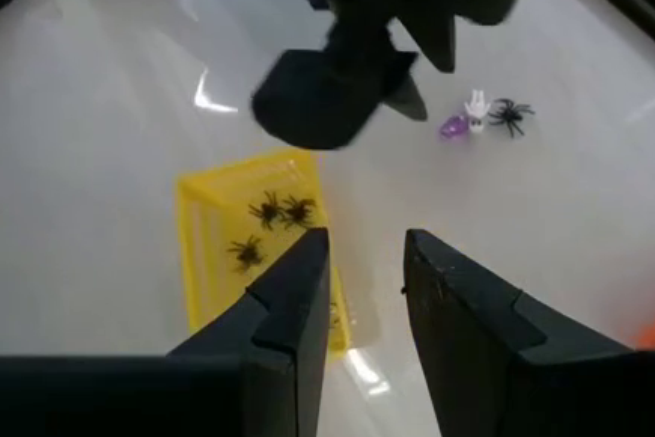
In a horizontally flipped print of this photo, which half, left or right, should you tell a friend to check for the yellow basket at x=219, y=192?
Right.
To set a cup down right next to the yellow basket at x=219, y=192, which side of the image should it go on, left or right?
Left.
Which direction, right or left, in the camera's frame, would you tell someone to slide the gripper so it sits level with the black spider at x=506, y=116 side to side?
Right.
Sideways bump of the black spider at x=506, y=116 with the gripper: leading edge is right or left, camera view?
Right.
